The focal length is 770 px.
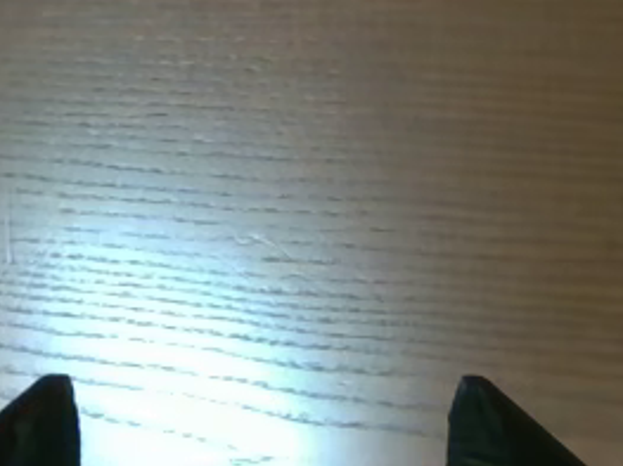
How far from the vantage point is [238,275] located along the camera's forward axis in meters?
0.25

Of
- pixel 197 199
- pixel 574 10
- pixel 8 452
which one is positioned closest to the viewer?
pixel 8 452

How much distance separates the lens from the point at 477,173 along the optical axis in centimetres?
23.5

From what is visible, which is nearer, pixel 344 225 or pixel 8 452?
pixel 8 452

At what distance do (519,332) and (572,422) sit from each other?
1.44 inches

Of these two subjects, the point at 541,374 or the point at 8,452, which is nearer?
the point at 8,452

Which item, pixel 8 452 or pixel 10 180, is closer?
pixel 8 452

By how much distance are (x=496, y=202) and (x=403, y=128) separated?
1.43 inches

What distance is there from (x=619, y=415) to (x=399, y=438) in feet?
0.23

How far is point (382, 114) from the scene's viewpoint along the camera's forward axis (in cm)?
22.9

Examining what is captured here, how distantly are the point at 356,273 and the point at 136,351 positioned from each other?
0.254 ft

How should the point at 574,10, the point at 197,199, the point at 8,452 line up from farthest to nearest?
1. the point at 197,199
2. the point at 574,10
3. the point at 8,452

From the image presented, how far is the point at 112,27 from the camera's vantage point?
222 millimetres

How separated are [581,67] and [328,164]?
0.259 ft

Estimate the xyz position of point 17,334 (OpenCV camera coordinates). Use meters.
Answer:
(-0.098, 0.034, 0.255)

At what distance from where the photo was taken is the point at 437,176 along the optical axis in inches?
9.26

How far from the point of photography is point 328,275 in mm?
246

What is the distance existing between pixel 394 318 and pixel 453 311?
19mm

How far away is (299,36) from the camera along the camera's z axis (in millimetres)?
222

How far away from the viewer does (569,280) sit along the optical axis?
0.24 meters

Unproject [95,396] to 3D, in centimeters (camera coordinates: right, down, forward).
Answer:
(-7.3, 5.5, 26.2)

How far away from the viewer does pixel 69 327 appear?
10.00 inches

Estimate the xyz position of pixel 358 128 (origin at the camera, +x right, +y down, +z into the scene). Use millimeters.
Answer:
(14, -32, 231)
